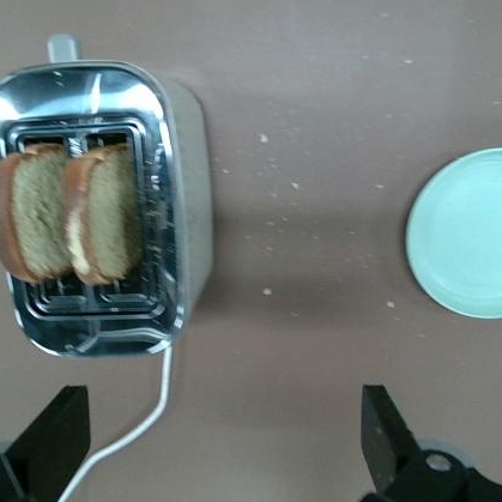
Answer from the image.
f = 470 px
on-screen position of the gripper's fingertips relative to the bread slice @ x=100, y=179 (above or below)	below
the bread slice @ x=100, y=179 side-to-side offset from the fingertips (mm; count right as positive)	-107
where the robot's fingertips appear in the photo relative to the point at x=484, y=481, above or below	above
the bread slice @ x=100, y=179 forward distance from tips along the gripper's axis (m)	0.188
